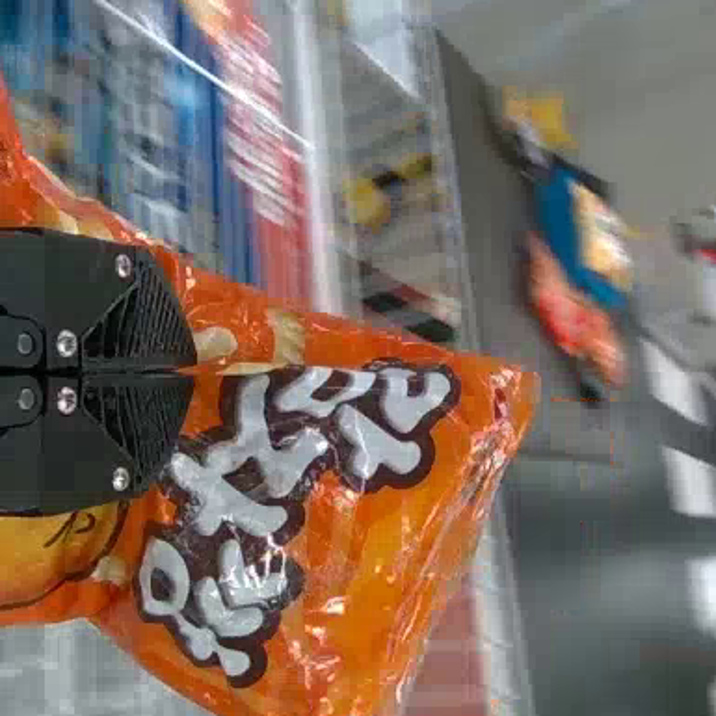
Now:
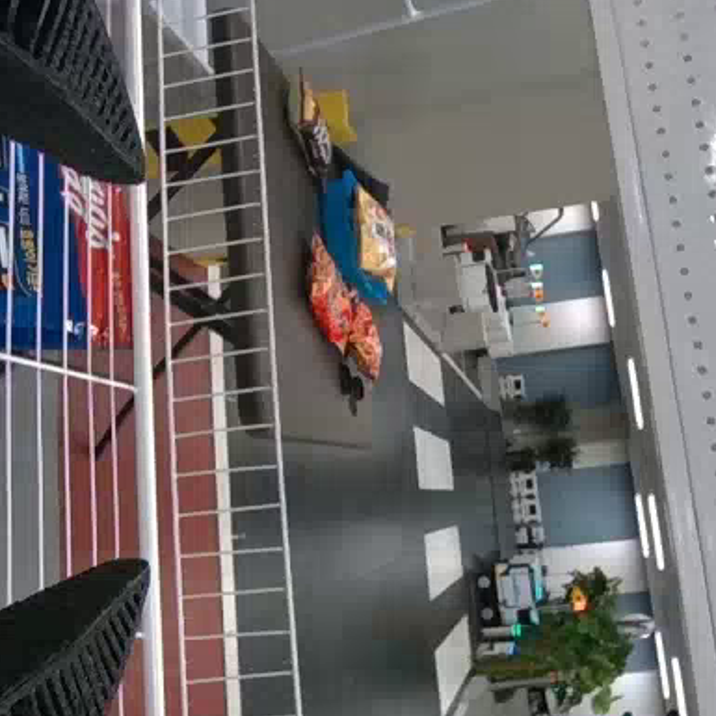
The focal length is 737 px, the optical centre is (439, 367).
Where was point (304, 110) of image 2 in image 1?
[505, 112]
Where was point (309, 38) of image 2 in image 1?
[512, 44]
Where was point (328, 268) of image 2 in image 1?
[549, 271]
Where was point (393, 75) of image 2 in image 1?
[602, 64]
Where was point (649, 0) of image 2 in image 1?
out of view
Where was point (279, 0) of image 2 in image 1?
[479, 14]
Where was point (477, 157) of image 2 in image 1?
[705, 136]
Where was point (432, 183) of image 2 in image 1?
[658, 174]
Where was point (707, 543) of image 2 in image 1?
out of view
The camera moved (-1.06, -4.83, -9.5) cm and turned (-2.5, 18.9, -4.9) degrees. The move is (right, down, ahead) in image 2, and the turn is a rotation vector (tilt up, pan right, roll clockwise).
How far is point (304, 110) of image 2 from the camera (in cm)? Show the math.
Same point in image 1: (505, 112)
Lens distortion: small
Without the rotation = (505, 112) rotated by (2.5, -18.9, 4.9) degrees = (282, 66)
Parallax in y = 66 − 110 = -44 px
Pixels from centre = 66 − 367 = -301 px
Depth = (focal length × move down − pixels from centre × move ahead) ÷ parallax = (737 × (-4.83) − (-301) × (-9.5)) ÷ (-44) = (-3559.71 − 2859.5) ÷ (-44) = -6419.21 ÷ (-44) = 145.9 cm
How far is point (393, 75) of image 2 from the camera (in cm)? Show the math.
Same point in image 1: (602, 64)
Lens distortion: small
Without the rotation = (602, 64) rotated by (2.5, -18.9, 4.9) degrees = (383, 38)
Parallax in y = 38 − 75 = -37 px
Pixels from centre = 38 − 367 = -329 px
Depth = (focal length × move down − pixels from centre × move ahead) ÷ parallax = (737 × (-4.83) − (-329) × (-9.5)) ÷ (-37) = (-3559.71 − 3125.5) ÷ (-37) = -6685.21 ÷ (-37) = 180.7 cm
